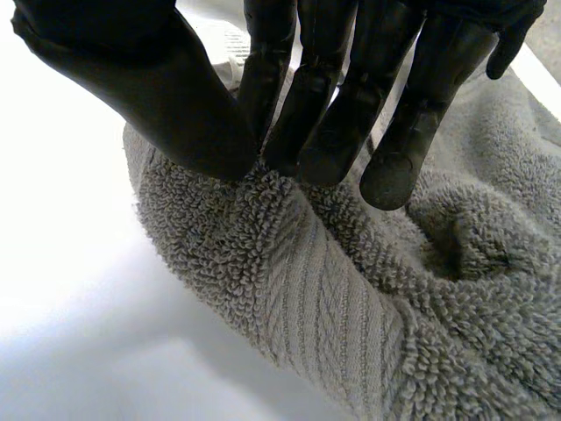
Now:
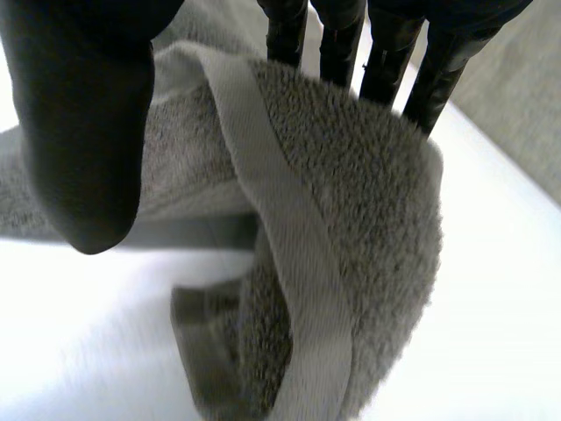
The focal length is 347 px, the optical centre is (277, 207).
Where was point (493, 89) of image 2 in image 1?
out of view
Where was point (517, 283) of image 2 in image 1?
out of view
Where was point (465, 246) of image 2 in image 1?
out of view
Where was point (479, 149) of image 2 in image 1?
out of view
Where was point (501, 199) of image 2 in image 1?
out of view
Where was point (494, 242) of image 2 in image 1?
out of view
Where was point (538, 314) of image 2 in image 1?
out of view
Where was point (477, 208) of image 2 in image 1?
out of view
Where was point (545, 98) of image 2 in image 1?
out of view
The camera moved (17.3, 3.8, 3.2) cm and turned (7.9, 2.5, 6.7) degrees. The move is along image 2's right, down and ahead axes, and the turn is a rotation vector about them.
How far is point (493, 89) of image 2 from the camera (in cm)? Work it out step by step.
Match in image 1: out of view, so can't triangulate
Depth by eye ≈ 55.9 cm
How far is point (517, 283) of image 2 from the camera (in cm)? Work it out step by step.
Match in image 1: out of view, so can't triangulate
Depth by eye ≈ 38.0 cm
